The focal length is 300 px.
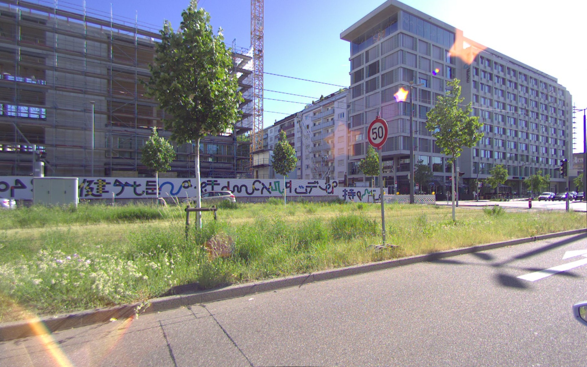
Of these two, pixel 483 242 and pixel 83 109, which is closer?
pixel 483 242

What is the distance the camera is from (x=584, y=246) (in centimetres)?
759

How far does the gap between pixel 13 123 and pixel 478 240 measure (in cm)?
4340

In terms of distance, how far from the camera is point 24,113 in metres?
31.7

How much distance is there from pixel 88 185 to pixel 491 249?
33.3 meters

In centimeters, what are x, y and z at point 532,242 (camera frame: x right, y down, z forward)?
(639, 146, 813)

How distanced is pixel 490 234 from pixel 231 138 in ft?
123

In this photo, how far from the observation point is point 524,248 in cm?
737

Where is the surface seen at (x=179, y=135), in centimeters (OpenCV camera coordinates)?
(-263, -108, 681)

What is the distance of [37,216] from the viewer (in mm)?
12573

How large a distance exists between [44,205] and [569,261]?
24569 millimetres

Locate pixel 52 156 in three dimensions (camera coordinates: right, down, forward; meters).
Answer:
(-27.09, -3.11, 33.48)

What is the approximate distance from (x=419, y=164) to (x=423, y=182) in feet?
12.0

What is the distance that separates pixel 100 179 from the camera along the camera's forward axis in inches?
1171

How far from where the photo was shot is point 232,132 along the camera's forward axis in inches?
1732

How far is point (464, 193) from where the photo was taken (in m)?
56.3

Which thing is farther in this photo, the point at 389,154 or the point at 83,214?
the point at 389,154

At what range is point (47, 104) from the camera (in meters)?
33.4

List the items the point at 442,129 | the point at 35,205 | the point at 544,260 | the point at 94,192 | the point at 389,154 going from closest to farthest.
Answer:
the point at 544,260 → the point at 442,129 → the point at 35,205 → the point at 94,192 → the point at 389,154

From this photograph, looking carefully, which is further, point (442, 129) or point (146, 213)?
point (146, 213)

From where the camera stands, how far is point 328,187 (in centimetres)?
3983

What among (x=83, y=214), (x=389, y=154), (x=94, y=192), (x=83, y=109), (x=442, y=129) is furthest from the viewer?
(x=389, y=154)

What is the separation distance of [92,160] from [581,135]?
63.8 metres
